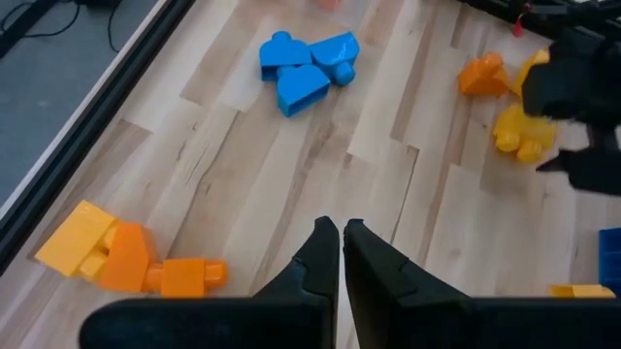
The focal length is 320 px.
To shove the orange block at 483,78 toward the middle of the image, which side of it do you press on, right or left?
A: left B: right
B
Would choosing the blue block at 335,51 be an error if the request was for whichever of the blue block at 335,51 and the orange block at 483,78 is further right in the image?
A: no B: yes
B
Would pulling the blue block at 335,51 toward the yellow block at 74,251 mean dragging it to the left in the image?
A: no B: yes
B
If the image were displayed upside down on a monitor, which of the blue block at 335,51 or the yellow block at 74,251 would a viewer see further down the screen?
A: the yellow block B: the blue block
B
If the image were displayed upside down on a monitor, which of the yellow block at 74,251 or the blue block at 335,51 would a viewer see further down the screen?
A: the blue block B: the yellow block
A
